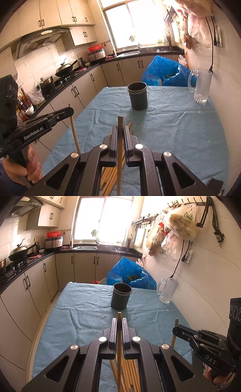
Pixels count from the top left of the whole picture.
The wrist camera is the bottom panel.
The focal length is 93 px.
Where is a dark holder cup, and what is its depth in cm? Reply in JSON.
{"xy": [121, 296], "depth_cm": 37.1}
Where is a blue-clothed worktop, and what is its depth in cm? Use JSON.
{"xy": [75, 316], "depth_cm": 33.6}
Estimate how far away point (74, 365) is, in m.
0.049
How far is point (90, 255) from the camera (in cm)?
126.2
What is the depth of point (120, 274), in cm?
80.4
